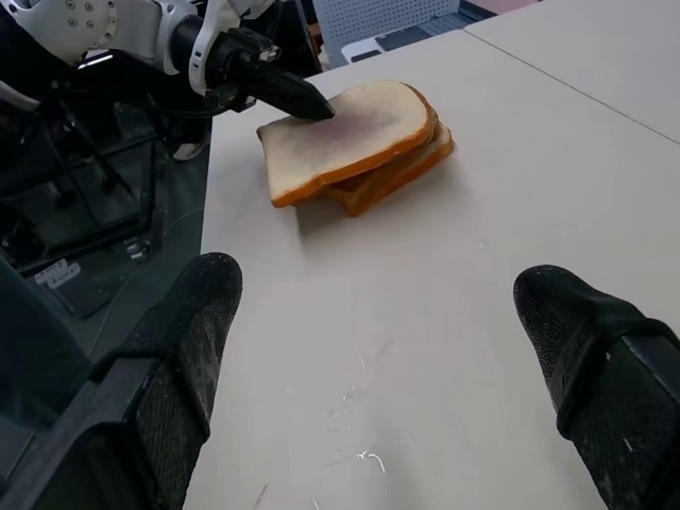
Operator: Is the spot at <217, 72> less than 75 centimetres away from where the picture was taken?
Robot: yes
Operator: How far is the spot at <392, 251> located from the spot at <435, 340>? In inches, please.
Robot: 3.3 inches
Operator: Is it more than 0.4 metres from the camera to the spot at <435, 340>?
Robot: no
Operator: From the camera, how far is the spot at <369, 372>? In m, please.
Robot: 0.235 metres
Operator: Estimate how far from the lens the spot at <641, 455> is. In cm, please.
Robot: 6.1 centimetres
